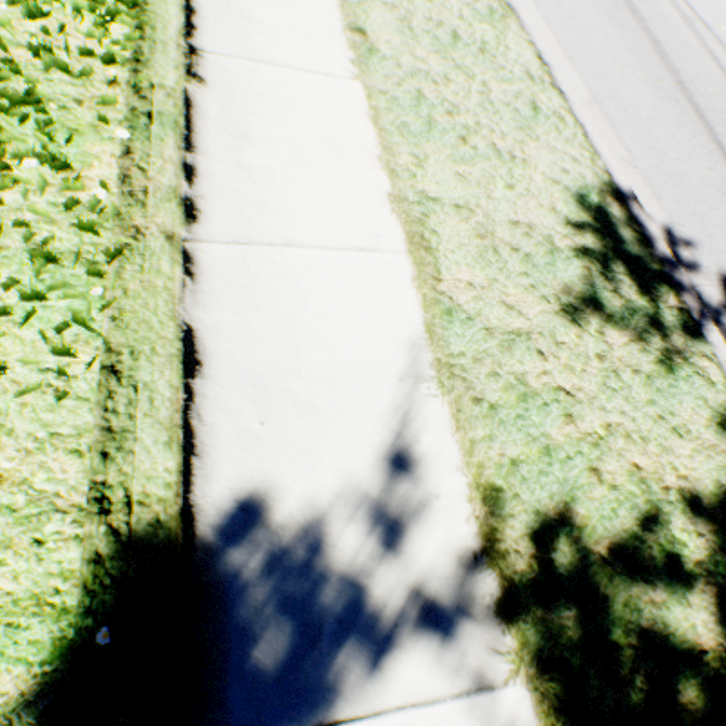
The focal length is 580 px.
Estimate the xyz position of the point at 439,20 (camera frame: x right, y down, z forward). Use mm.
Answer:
(721, -3134, 5291)

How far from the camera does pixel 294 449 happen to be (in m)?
2.50

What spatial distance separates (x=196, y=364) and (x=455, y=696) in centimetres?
170

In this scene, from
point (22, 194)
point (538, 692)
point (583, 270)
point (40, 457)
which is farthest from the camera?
point (583, 270)

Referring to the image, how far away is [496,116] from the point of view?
14.9 ft

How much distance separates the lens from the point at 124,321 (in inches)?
109

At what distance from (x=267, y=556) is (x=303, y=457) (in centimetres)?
43

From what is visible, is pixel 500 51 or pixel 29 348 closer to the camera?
pixel 29 348

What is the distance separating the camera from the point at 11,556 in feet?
7.13

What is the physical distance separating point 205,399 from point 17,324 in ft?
2.87

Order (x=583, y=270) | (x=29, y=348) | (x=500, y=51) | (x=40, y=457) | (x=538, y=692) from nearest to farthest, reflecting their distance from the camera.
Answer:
(x=538, y=692)
(x=40, y=457)
(x=29, y=348)
(x=583, y=270)
(x=500, y=51)

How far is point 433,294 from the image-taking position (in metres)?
3.21

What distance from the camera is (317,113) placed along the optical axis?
13.1 feet

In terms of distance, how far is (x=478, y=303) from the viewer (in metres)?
3.25

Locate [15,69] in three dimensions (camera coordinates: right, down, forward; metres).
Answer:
(-1.95, -1.67, 3.64)

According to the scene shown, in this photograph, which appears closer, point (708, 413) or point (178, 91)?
point (708, 413)

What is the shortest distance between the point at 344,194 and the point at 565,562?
7.89 feet

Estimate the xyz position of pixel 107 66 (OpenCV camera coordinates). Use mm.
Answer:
(-1564, -1857, 3904)

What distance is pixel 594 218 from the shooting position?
13.2 feet

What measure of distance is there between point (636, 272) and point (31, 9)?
422 centimetres

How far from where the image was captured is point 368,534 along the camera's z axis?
7.69ft

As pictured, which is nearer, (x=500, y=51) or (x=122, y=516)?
(x=122, y=516)

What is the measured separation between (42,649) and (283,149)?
111 inches
